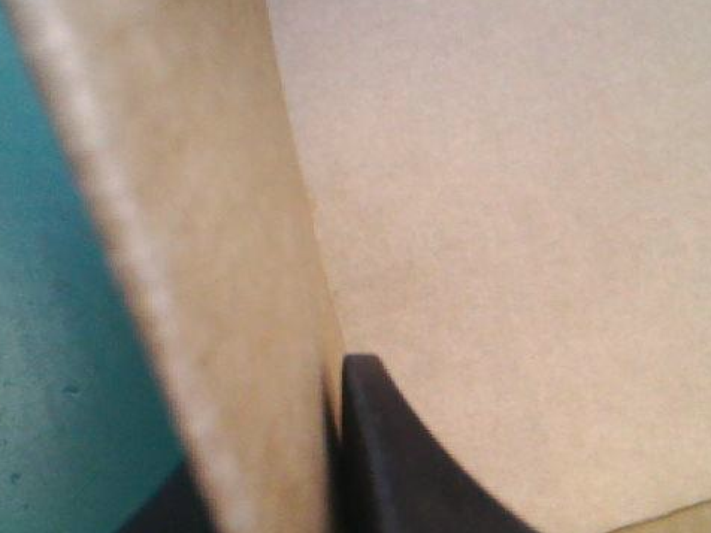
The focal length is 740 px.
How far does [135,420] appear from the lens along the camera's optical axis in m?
0.219

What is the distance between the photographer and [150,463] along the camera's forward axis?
0.222 meters

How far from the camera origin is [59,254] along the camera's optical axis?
207mm

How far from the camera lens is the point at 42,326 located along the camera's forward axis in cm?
21.0

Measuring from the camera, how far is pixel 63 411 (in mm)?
215

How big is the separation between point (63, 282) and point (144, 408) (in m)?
0.044

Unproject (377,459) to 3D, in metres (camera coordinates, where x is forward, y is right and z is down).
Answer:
(0.087, 0.002, 0.022)

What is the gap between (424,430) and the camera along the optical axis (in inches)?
3.74

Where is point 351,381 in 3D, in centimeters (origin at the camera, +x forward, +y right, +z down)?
(10.7, -0.1, 1.6)

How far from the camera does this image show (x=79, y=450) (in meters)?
0.217

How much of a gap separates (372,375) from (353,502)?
0.058 feet

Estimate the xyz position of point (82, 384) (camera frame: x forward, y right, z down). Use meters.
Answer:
(0.214, -0.080, 0.035)

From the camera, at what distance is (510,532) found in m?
0.073

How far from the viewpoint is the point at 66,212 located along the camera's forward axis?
0.671 ft
